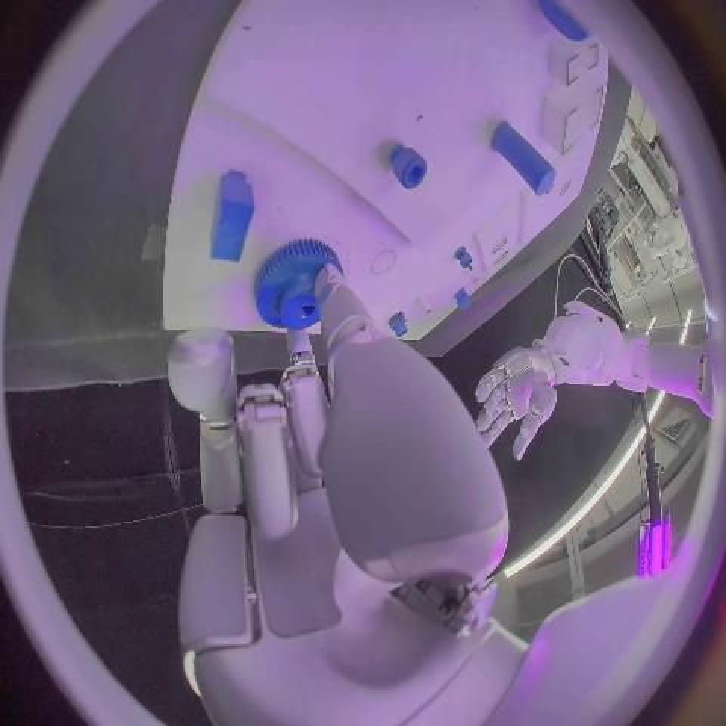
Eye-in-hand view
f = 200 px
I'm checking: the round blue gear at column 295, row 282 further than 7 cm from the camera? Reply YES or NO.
YES.

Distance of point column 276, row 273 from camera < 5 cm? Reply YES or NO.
NO.

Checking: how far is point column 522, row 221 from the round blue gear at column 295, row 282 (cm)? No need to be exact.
26 cm.

